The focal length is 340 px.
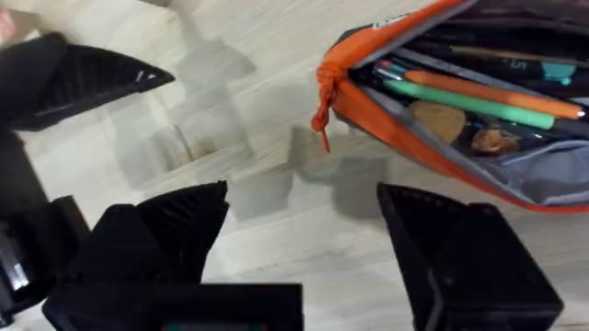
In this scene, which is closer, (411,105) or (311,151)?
(411,105)

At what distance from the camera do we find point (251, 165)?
355mm

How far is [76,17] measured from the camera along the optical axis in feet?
1.334

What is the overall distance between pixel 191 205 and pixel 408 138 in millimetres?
131

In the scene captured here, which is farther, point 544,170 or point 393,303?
point 393,303

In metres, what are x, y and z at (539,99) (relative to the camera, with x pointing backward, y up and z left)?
(-0.224, 0.041, -0.160)

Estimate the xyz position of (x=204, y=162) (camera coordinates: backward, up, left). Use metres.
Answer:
(-0.375, -0.002, 0.105)

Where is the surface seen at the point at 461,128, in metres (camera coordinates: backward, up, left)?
(-0.245, 0.024, -0.118)

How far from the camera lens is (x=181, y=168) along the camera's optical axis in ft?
1.273

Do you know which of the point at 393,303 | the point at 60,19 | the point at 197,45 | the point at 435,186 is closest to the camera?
the point at 435,186

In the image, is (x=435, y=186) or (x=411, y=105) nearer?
(x=411, y=105)

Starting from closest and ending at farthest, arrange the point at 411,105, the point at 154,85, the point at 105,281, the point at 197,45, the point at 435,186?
the point at 105,281 < the point at 154,85 < the point at 411,105 < the point at 435,186 < the point at 197,45

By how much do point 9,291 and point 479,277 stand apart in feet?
0.752

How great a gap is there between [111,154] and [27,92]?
0.245 meters

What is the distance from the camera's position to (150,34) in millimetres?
371

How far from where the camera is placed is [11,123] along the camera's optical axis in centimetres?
19.5

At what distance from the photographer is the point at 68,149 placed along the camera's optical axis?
0.453 meters

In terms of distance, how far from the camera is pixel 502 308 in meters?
0.100

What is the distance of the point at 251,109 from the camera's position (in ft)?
1.125

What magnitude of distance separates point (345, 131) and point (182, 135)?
0.612 ft

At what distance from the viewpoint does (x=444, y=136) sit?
0.249 m

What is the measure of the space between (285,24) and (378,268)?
248 millimetres

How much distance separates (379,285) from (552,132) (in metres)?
0.198
